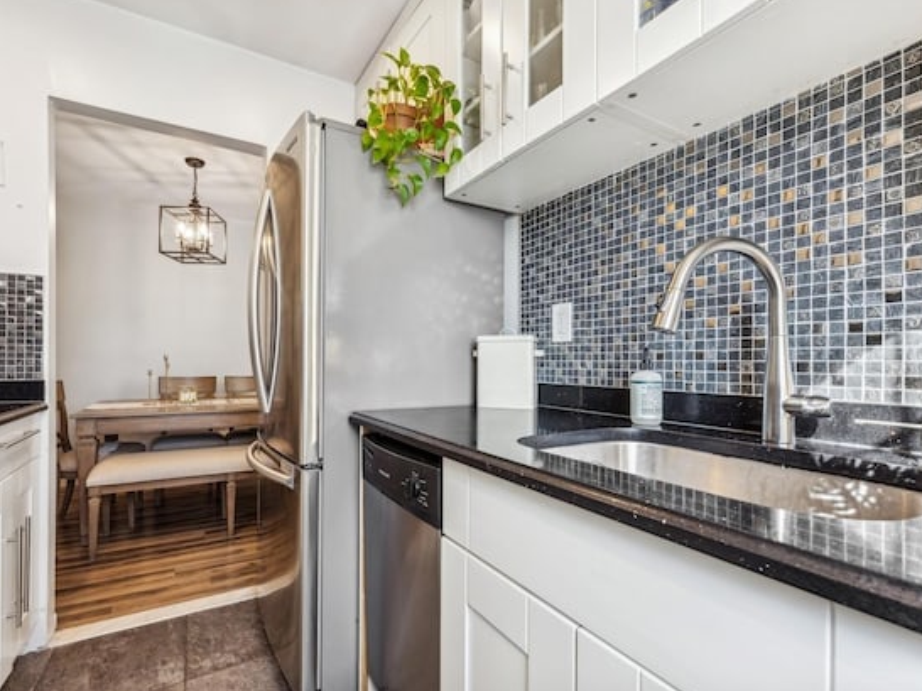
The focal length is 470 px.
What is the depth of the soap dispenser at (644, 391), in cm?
120.1
